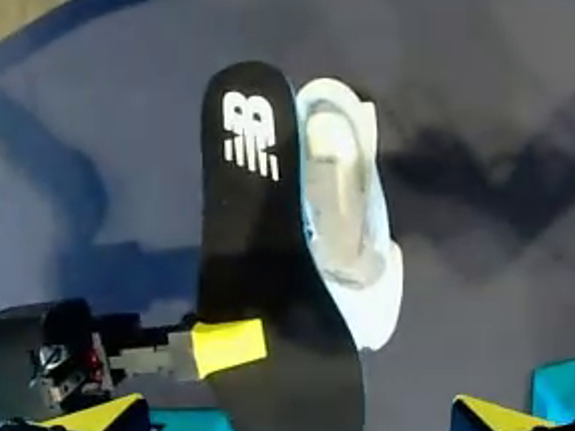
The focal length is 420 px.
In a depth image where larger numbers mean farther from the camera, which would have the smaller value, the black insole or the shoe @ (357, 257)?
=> the black insole
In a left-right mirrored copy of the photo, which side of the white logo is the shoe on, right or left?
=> left
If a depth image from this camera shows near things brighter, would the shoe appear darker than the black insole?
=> yes
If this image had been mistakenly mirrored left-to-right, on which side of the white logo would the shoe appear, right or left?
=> left
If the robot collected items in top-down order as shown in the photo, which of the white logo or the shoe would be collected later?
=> the shoe
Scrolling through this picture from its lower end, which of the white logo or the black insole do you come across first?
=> the black insole
